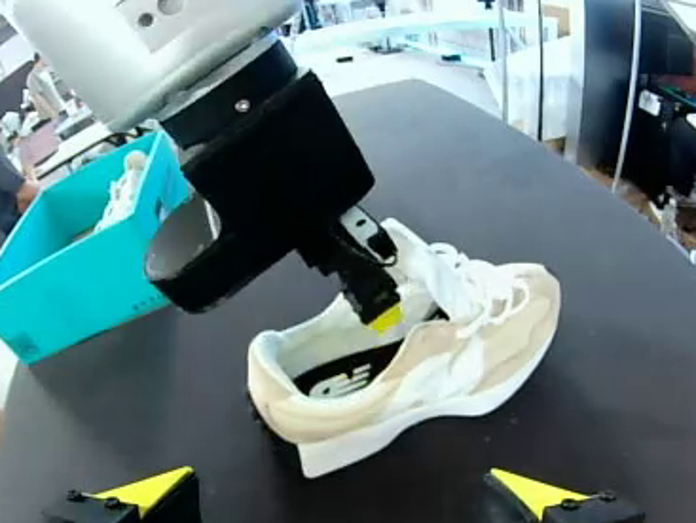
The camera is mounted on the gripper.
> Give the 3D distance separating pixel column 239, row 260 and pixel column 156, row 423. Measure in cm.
28.9 cm
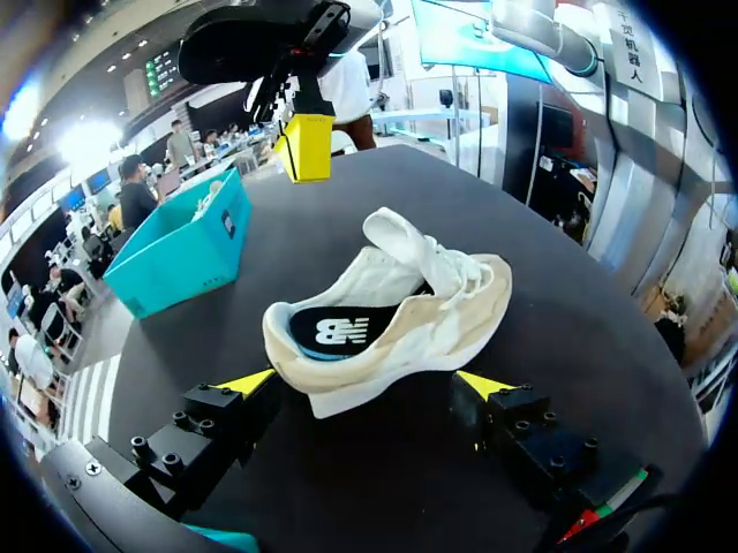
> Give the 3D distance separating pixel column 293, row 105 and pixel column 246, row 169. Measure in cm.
253.4 cm
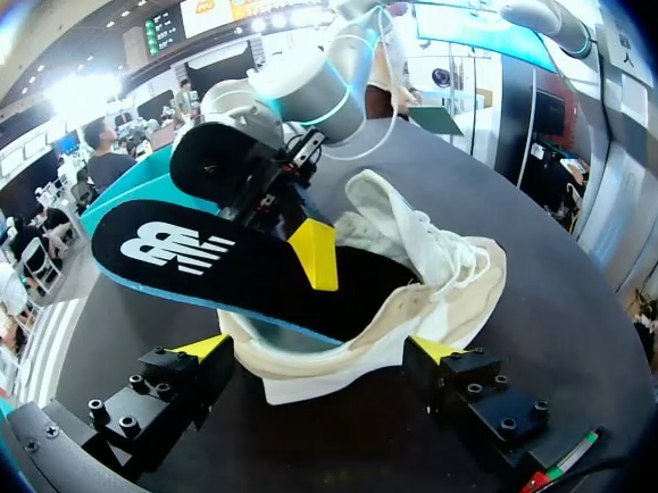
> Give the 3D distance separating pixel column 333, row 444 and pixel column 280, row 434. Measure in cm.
4.8 cm
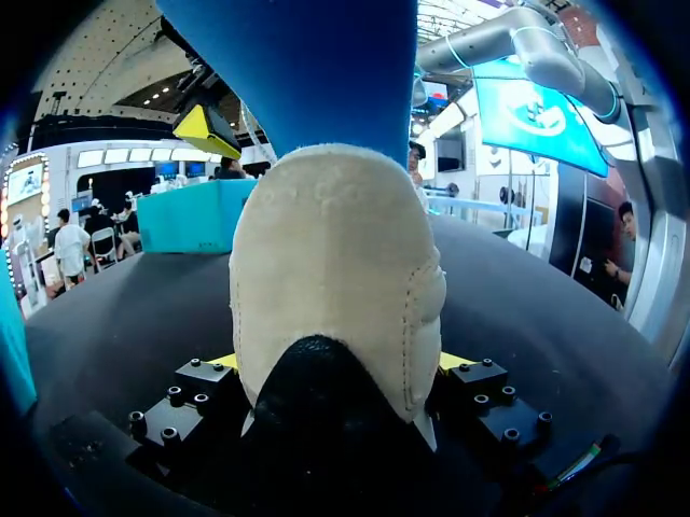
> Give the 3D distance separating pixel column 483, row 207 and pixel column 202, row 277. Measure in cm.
221.3 cm
